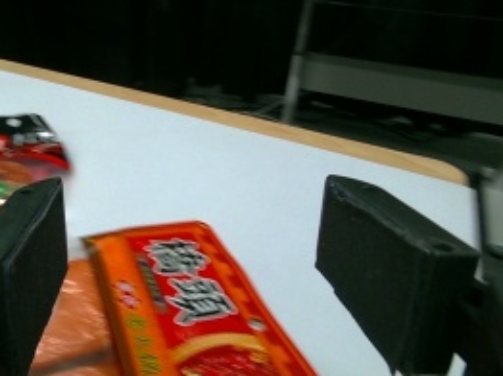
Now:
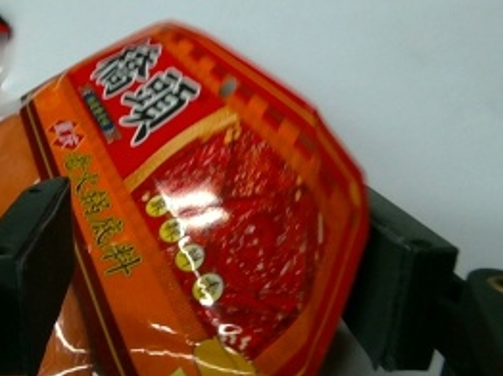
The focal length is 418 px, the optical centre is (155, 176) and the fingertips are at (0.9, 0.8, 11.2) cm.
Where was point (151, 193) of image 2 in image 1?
[191, 371]
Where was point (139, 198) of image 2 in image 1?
[180, 370]
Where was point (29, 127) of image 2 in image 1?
[98, 277]
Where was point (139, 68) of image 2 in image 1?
[187, 265]
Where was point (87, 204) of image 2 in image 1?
[142, 363]
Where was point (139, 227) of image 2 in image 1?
out of view
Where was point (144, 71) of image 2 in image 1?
[192, 270]
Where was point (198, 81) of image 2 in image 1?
[234, 303]
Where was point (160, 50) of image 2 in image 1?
[206, 261]
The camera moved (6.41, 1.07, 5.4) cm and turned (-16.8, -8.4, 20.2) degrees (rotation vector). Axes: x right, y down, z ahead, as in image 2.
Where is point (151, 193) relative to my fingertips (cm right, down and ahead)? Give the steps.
In image 1: (191, 371)
Lens distortion: small
With the camera's turn undone = (191, 371) rotated by (16.8, 8.4, -20.2) degrees = (290, 209)
Disparity in x = 290 − 151 = 139 px
Pixels from centre = 290 − 155 = 135 px
Depth = (focal length × move right − pixels from centre × move ahead) ÷ disparity = (418 × 6.41 − 135 × 5.4) ÷ 139 = (2679.38 − 729) ÷ 139 = 1950.38 ÷ 139 = 14.0 cm
Right of the camera = (x − centre x) × depth ÷ focal length = (151 − 155) × 14.0 ÷ 418 = -0.1 cm
Down from the camera = (y − centre y) × depth ÷ focal length = (193 − 176) × 14.0 ÷ 418 = 0.6 cm
Offset = (right, down, depth) − fingertips = (-0.1, 0.6, 14.0) − (0.9, 0.8, 11.2) = (-1.0, -0.2, 2.8) cm
Between the fingers? no
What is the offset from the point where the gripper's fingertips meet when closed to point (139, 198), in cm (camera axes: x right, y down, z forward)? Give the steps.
In image 1: (180, 370)
Lens distortion: small
With the camera's turn undone = (180, 370) rotated by (16.8, 8.4, -20.2) degrees = (279, 212)
Disparity in x = 279 − 139 = 140 px
Pixels from centre = 279 − 155 = 124 px
Depth = (focal length × move right − pixels from centre × move ahead) ÷ disparity = (418 × 6.41 − 124 × 5.4) ÷ 140 = (2679.38 − 669.6) ÷ 140 = 2009.78 ÷ 140 = 14.4 cm
Right of the camera = (x − centre x) × depth ÷ focal length = (139 − 155) × 14.4 ÷ 418 = -0.6 cm
Down from the camera = (y − centre y) × depth ÷ focal length = (198 − 176) × 14.4 ÷ 418 = 0.8 cm
Offset = (right, down, depth) − fingertips = (-0.6, 0.8, 14.4) − (0.9, 0.8, 11.2) = (-1.5, 0.0, 3.2) cm
Between the fingers? no
